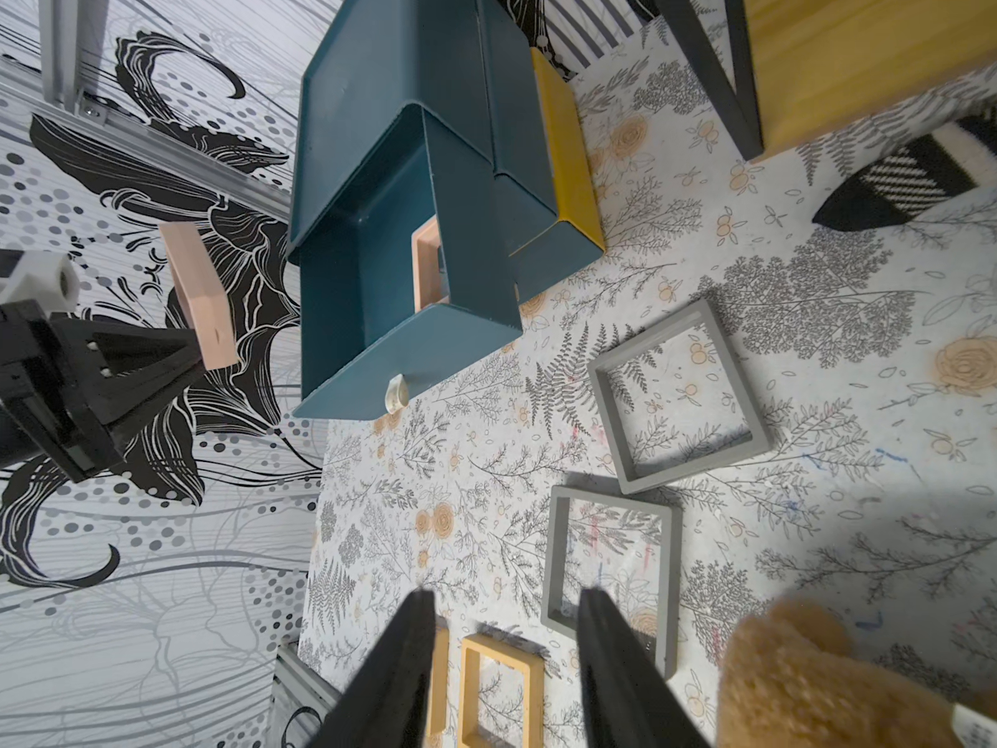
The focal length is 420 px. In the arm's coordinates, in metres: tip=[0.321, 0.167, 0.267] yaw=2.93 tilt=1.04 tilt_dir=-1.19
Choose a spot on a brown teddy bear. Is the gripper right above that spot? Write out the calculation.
Brown teddy bear: pixel (799, 697)
Where the gripper would land: (779, 560)
Offset right in the picture ≈ 0.023 m
Offset up in the picture ≈ -0.040 m
Picture right, in the arm's axes = (cos(yaw), sin(yaw)) = (cos(2.93), sin(2.93)) = (-0.978, 0.210)
Picture up, in the arm's axes = (-sin(yaw), cos(yaw)) = (-0.210, -0.978)
Move = offset right × picture right + offset up × picture up = 0.023 × (-0.978, 0.210) + (-0.040) × (-0.210, -0.978) = (-0.014, 0.044) m
Target = tip + move = (0.321, 0.167) + (-0.014, 0.044) = (0.307, 0.211) m
Distance to move = √((-0.014)² + 0.044²) = 0.046 m
Lined up (within 0.02 m)? 0.046 ≥ 0.02, so no
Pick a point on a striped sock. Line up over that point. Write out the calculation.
Striped sock: pixel (957, 159)
Where the gripper would land: (779, 560)
Offset right in the picture ≈ 0.125 m
Offset up in the picture ≈ 0.191 m
Picture right, in the arm's axes = (cos(yaw), sin(yaw)) = (cos(2.93), sin(2.93)) = (-0.978, 0.210)
Picture up, in the arm's axes = (-sin(yaw), cos(yaw)) = (-0.210, -0.978)
Move = offset right × picture right + offset up × picture up = 0.125 × (-0.978, 0.210) + 0.191 × (-0.210, -0.978) = (-0.162, -0.161) m
Target = tip + move = (0.321, 0.167) + (-0.162, -0.161) = (0.159, 0.006) m
Distance to move = √((-0.162)² + (-0.161)²) = 0.228 m
Lined up already (within 0.02 m)? 0.228 ≥ 0.02, so no
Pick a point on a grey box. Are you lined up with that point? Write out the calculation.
Grey box: pixel (695, 315)
Where the gripper would land: (779, 560)
Offset right in the picture ≈ -0.021 m
Offset up in the picture ≈ 0.160 m
Picture right, in the arm's axes = (cos(yaw), sin(yaw)) = (cos(2.93), sin(2.93)) = (-0.978, 0.210)
Picture up, in the arm's axes = (-sin(yaw), cos(yaw)) = (-0.210, -0.978)
Move = offset right × picture right + offset up × picture up = -0.021 × (-0.978, 0.210) + 0.160 × (-0.210, -0.978) = (-0.013, -0.161) m
Target = tip + move = (0.321, 0.167) + (-0.013, -0.161) = (0.308, 0.006) m
Distance to move = √((-0.013)² + (-0.161)²) = 0.162 m
Lined up (within 0.02 m)? 0.162 ≥ 0.02, so no
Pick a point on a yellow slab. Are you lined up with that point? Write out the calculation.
Yellow slab: pixel (841, 55)
Where the gripper would land: (779, 560)
Offset right in the picture ≈ 0.097 m
Offset up in the picture ≈ 0.302 m
Picture right, in the arm's axes = (cos(yaw), sin(yaw)) = (cos(2.93), sin(2.93)) = (-0.978, 0.210)
Picture up, in the arm's axes = (-sin(yaw), cos(yaw)) = (-0.210, -0.978)
Move = offset right × picture right + offset up × picture up = 0.097 × (-0.978, 0.210) + 0.302 × (-0.210, -0.978) = (-0.158, -0.275) m
Target = tip + move = (0.321, 0.167) + (-0.158, -0.275) = (0.163, -0.108) m
Distance to move = √((-0.158)² + (-0.275)²) = 0.317 m
Lined up (within 0.02 m)? 0.317 ≥ 0.02, so no
